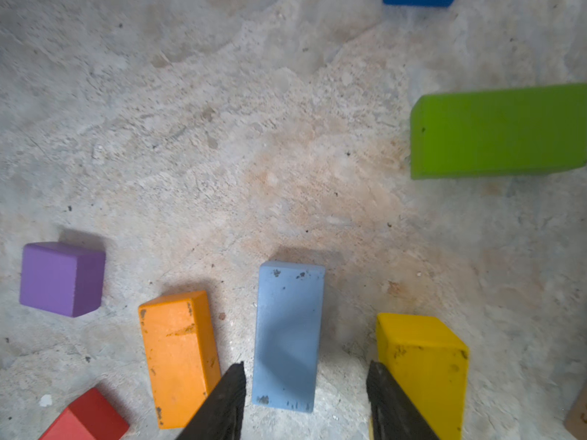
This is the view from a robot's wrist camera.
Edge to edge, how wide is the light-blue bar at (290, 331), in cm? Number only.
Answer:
2.9
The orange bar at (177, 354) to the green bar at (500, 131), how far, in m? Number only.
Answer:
0.167
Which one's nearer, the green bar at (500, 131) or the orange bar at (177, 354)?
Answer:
green bar
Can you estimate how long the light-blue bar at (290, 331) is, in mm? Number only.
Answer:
63
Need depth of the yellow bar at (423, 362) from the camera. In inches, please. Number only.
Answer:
3.7
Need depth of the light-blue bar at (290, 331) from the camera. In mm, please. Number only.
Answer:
111
